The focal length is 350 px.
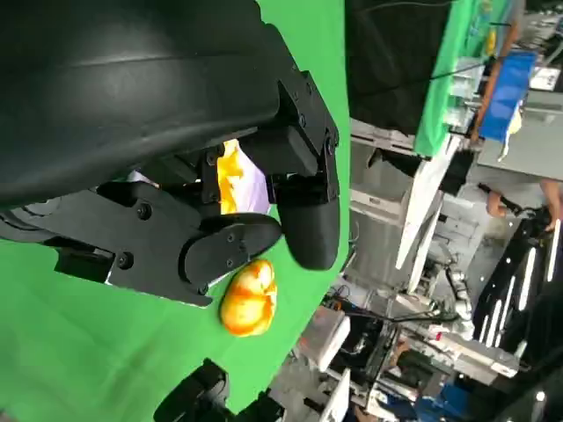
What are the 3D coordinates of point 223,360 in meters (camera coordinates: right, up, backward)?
(-0.089, -0.209, -0.486)

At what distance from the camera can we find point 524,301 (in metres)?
4.81

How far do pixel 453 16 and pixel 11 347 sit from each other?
3.166ft

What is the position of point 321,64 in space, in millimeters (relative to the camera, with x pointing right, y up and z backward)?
(48, 203, -472)

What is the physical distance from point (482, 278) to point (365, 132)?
17.912 feet

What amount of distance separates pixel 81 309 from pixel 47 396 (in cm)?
7.4

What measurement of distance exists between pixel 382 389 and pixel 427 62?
2997 millimetres

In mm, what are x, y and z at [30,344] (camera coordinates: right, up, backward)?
(-177, -92, -237)

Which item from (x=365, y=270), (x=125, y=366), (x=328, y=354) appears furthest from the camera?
(x=365, y=270)

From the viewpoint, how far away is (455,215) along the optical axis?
585.9 centimetres

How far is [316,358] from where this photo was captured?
2.27 metres

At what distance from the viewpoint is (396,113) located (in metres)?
1.04

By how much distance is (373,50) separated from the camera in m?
0.95

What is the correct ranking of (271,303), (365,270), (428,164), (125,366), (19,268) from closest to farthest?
(19,268), (125,366), (271,303), (428,164), (365,270)

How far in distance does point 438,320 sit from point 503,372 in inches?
20.37

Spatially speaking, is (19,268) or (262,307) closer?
(19,268)

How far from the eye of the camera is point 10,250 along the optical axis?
20.9 cm

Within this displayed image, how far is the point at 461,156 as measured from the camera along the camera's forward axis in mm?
2740

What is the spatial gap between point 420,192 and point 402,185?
2.06m

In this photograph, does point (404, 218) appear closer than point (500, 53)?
No

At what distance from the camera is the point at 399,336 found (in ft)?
10.22

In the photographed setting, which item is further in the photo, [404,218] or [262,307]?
[404,218]

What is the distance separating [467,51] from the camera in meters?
0.92
